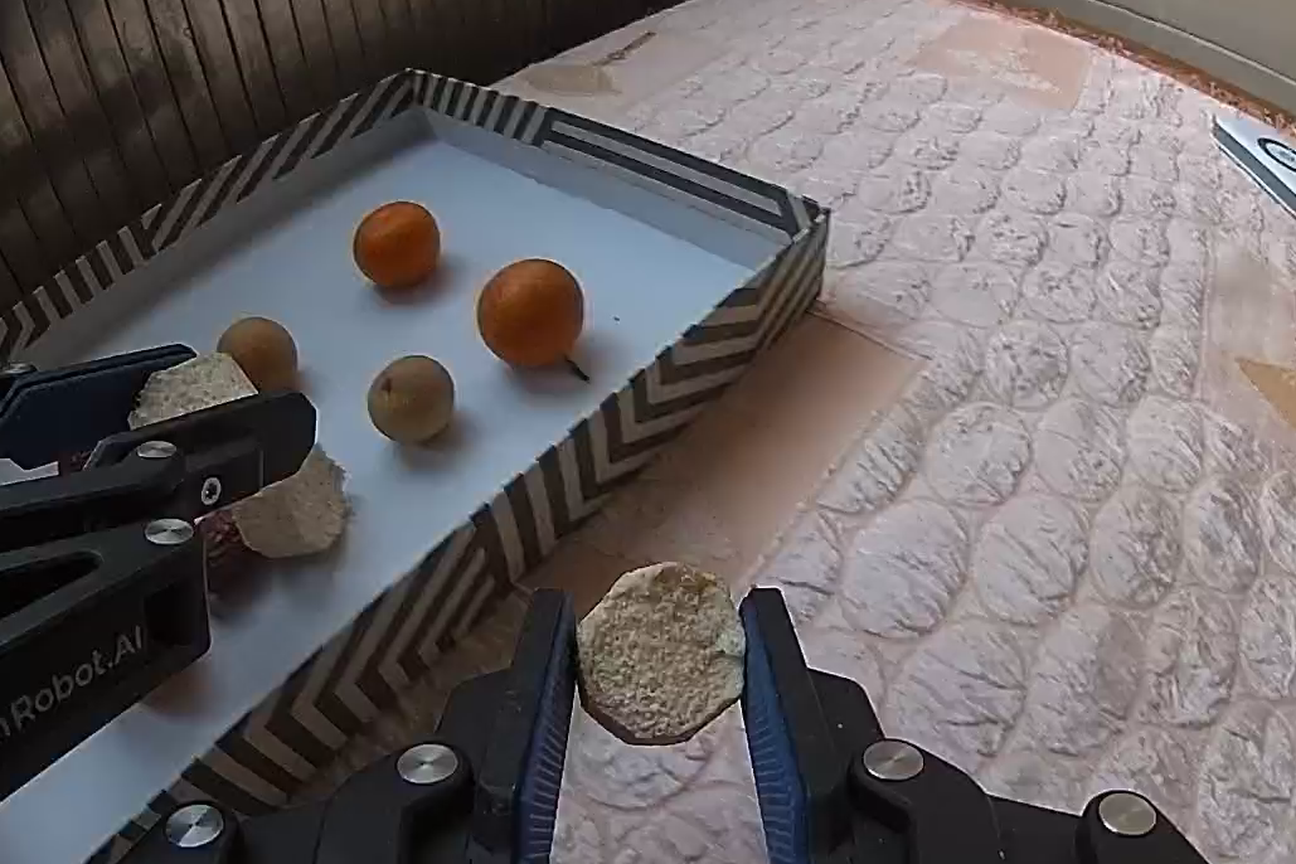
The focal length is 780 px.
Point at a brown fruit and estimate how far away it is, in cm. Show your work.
Position in the image: (533, 305)
Edge pixels: (529, 260), (529, 367)
Size in the image = 367 − 260 = 107 px
Actual size ≈ 3.1 cm
Distance = focal length × actual size ÷ size in the image = 780 × 3.1 ÷ 107 = 22.6 cm
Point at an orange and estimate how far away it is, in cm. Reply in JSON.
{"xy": [399, 237], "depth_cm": 25.4}
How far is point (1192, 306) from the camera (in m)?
0.253
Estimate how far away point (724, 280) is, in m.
0.262
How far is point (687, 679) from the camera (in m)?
0.109
